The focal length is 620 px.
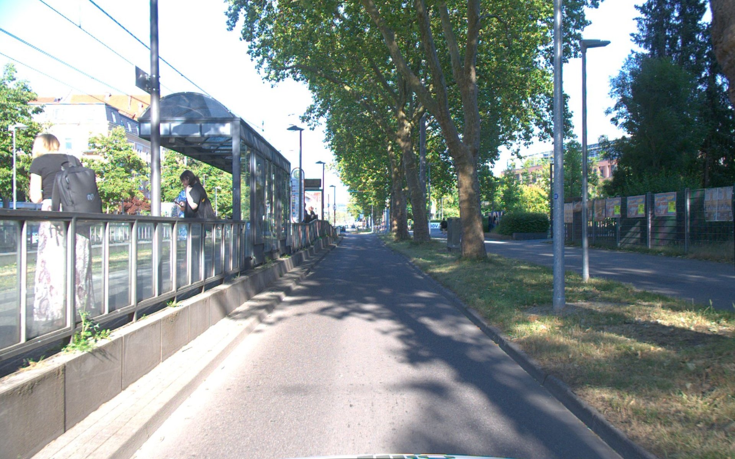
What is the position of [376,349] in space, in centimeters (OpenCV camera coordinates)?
(4, 141, 742)

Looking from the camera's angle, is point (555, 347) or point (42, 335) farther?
point (555, 347)

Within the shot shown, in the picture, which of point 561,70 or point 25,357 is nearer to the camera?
point 25,357

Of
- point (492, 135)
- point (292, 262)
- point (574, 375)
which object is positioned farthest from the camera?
point (492, 135)

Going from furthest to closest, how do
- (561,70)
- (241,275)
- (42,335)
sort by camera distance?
(241,275), (561,70), (42,335)

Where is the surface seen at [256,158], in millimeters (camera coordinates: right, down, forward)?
(-2401, -1319, 12661)

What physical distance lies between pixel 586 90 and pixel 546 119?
2104 centimetres

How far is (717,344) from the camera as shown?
18.3ft

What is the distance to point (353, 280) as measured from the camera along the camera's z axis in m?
15.7

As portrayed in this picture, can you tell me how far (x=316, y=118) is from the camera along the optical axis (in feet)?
166

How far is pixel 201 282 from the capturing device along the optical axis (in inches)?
314

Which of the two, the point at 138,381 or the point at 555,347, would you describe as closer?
the point at 138,381

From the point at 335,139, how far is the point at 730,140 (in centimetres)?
2577

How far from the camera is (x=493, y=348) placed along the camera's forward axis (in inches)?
298

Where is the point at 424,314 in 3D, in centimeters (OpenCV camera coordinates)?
(84, 140, 1027)

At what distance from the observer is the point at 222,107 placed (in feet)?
37.2

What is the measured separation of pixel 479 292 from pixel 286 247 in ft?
26.2

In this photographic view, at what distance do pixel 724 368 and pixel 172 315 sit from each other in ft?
16.5

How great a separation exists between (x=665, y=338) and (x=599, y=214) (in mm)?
20242

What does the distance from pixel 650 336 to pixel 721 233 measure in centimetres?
2310

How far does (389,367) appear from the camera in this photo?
21.2 ft

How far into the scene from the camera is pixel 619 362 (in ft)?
18.8

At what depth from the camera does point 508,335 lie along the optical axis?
7.91 meters
